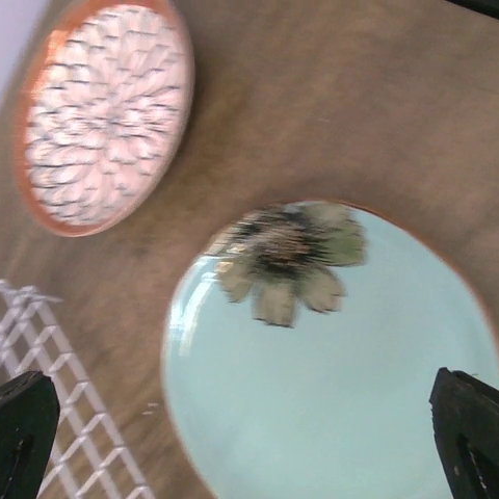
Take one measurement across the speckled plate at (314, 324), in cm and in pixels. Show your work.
Real size ~ 19.9 cm
Edge pixels: (163, 350), (498, 350)
Size in the image = 498 - 163 = 335 px
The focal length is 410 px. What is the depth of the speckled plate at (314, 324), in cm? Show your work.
Depth = focal length * real size / size in the image = 410 * 19.9 / 335 = 24.4 cm
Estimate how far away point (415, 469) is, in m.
0.206
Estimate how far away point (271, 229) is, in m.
0.254
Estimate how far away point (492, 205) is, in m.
0.207
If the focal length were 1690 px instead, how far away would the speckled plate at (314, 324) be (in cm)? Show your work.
Depth = focal length * real size / size in the image = 1690 * 19.9 / 335 = 100.4 cm
